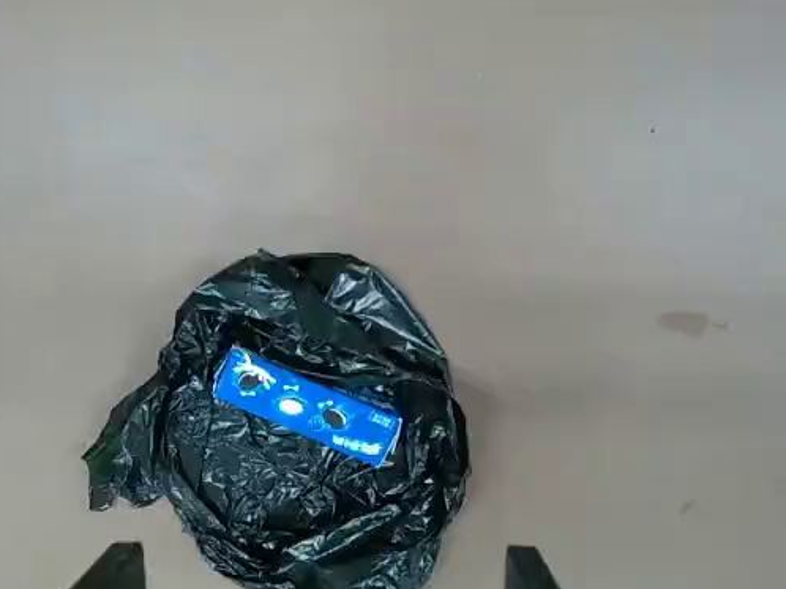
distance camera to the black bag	65.1cm
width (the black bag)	33.2cm
